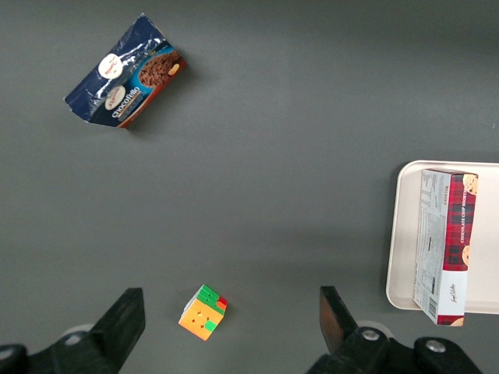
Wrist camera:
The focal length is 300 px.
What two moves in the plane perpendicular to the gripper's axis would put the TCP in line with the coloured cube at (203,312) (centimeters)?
6.7 centimeters to the left / 20.3 centimeters down

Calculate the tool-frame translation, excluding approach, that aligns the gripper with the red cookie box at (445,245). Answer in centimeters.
30.2 centimeters to the right / 7.5 centimeters down

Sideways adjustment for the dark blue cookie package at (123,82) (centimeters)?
15.8 centimeters to the left

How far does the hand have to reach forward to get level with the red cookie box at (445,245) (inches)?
10.7 inches

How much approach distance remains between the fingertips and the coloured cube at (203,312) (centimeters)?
30.8 centimeters

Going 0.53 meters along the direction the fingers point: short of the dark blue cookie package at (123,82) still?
no

